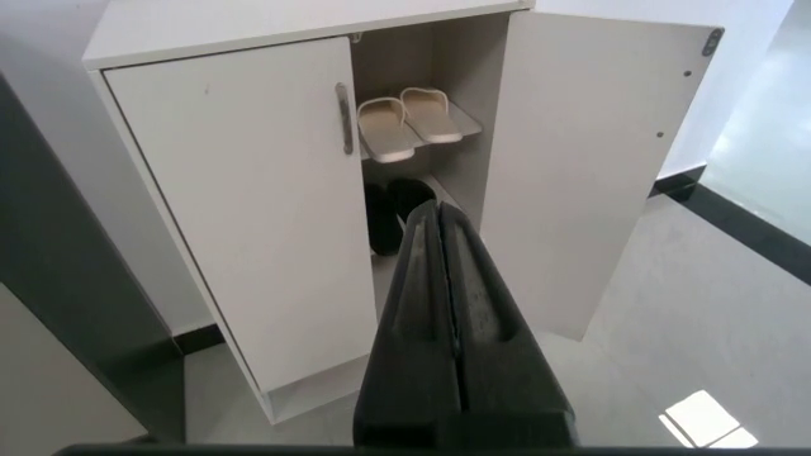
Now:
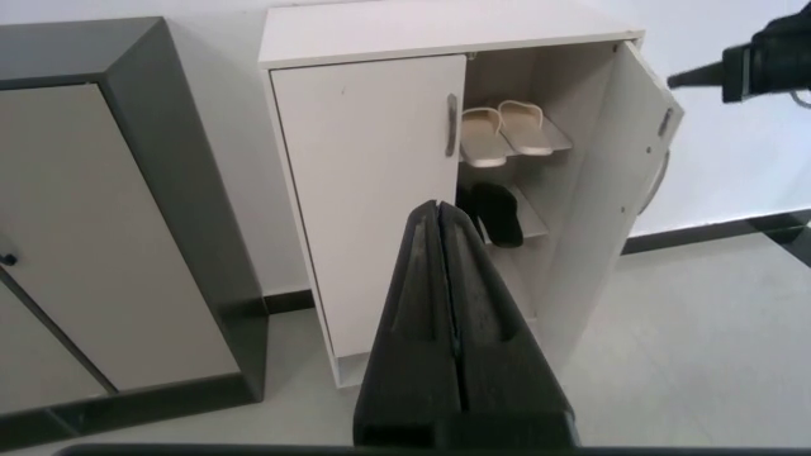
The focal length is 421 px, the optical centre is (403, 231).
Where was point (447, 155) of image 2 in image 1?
[347, 152]
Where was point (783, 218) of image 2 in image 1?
[679, 178]
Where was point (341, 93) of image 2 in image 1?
[203, 92]
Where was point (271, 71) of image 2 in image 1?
[105, 71]
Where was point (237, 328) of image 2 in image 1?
[136, 383]
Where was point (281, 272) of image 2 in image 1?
[187, 307]
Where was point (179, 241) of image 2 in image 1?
[24, 298]
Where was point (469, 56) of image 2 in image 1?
[353, 38]
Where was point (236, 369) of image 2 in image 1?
[141, 431]
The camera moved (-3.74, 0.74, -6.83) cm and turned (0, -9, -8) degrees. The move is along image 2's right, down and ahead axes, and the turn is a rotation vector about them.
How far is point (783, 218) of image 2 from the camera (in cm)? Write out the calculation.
Match in image 1: (679, 178)
Lens distortion: small
Corrected for the turn = (679, 178) rotated by (0, 9, 8) degrees = (791, 220)
Shift in x = 791 − 783 = 8 px, too small to triangulate
Estimated depth ≈ 141.4 cm
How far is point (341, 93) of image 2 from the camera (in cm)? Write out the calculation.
Match in image 1: (203, 92)
Lens distortion: small
Corrected for the turn = (203, 92) rotated by (0, 9, 8) degrees = (298, 79)
Shift in x = 298 − 341 = -43 px
Pixels from centre = 298 − 403 = -105 px
Depth = (focal length × move right − pixels from centre × move ahead) / shift = (421 × (-3.74) − (-105) × (-6.83)) / (-43) = (-1574.54 − 717.15) / (-43) = -2291.69 / (-43) = 53.3 cm
